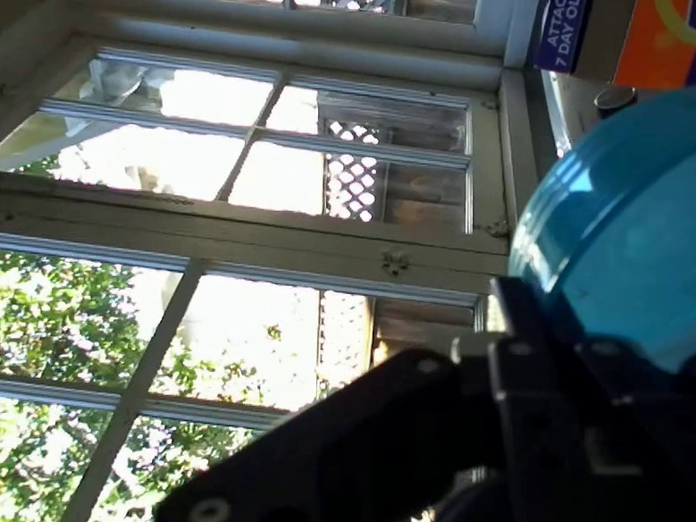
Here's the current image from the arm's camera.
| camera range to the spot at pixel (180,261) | 94 cm |
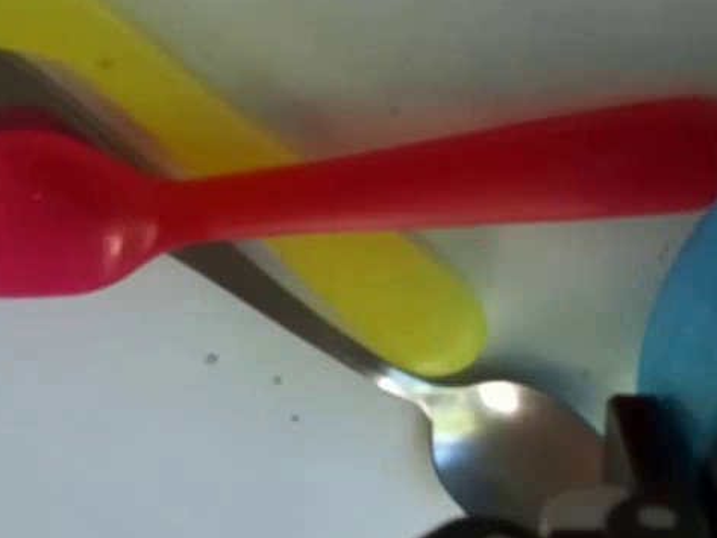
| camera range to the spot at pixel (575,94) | 20 cm |
